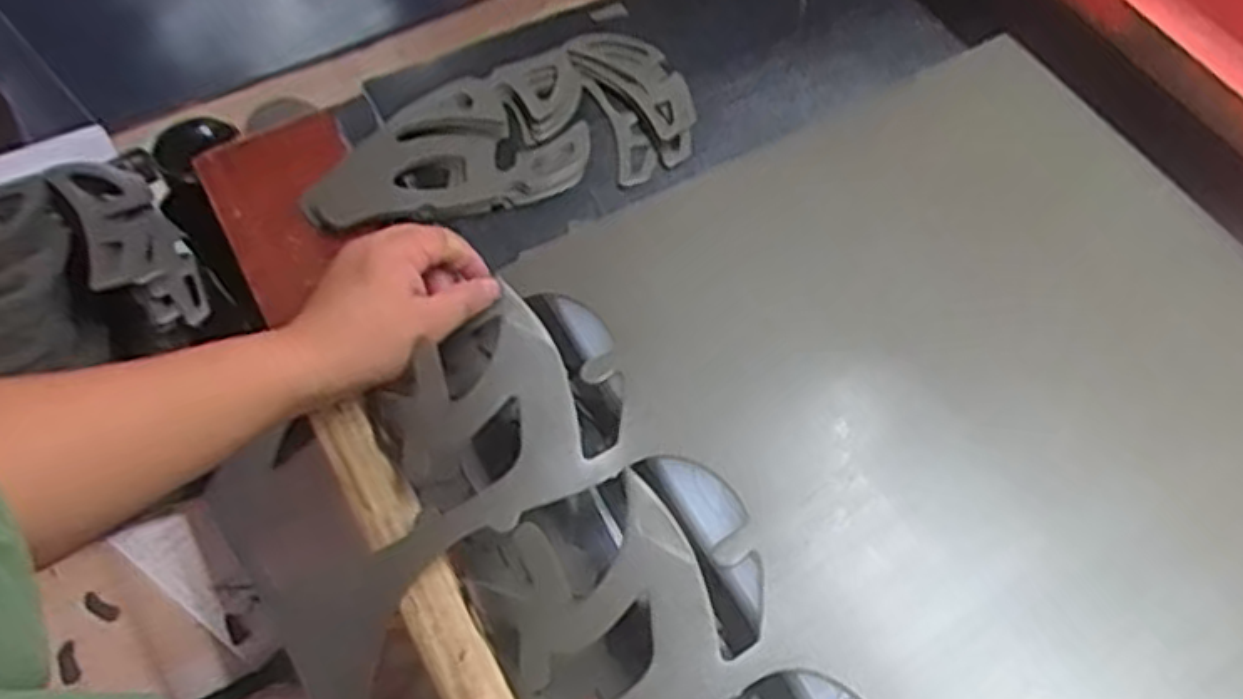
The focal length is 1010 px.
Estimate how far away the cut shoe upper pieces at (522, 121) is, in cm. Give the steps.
Opposite edges: (306, 191), (696, 118)
True span ≈ 26.0 cm
Span in the image = √((696 − 306)² + (191 − 118)²) = 397 px
Depth = focal length × true span / span in the image = 1010 × 26.0 / 397 = 66.1 cm
